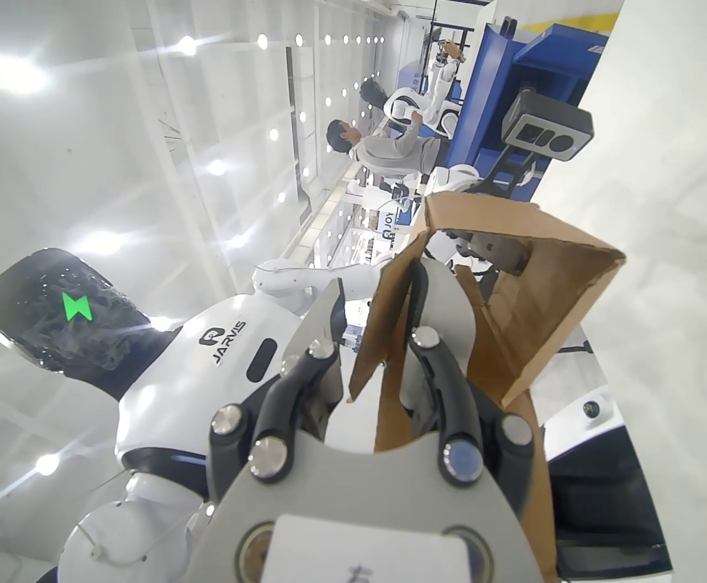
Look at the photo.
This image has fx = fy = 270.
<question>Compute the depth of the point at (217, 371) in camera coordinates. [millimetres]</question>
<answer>333 mm</answer>
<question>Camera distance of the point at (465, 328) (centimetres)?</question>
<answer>9.5 cm</answer>
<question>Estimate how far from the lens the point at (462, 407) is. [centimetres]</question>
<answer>6.8 cm</answer>
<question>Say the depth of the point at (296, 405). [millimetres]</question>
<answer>72 mm</answer>
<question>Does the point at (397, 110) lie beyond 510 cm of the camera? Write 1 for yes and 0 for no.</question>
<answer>0</answer>
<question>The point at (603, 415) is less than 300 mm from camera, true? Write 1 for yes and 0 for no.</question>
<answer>0</answer>
